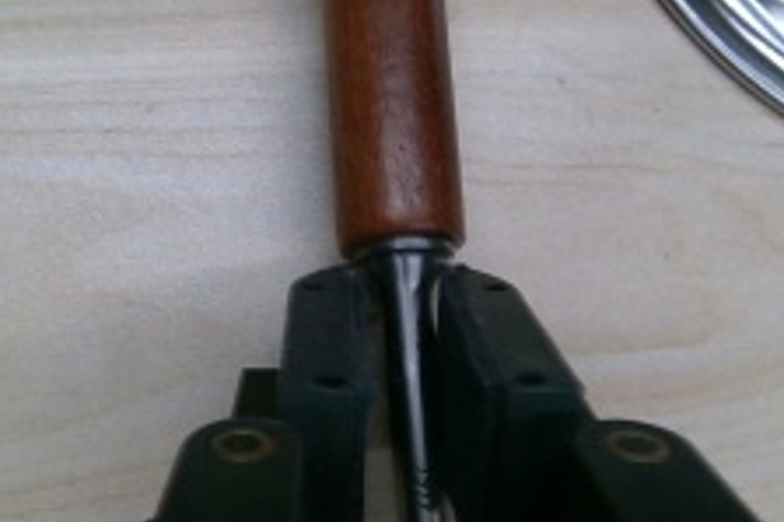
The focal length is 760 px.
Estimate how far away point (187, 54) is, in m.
0.120
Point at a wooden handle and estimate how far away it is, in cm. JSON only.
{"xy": [393, 166], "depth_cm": 9.3}
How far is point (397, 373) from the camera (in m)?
0.096
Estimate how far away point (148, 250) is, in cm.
11.5
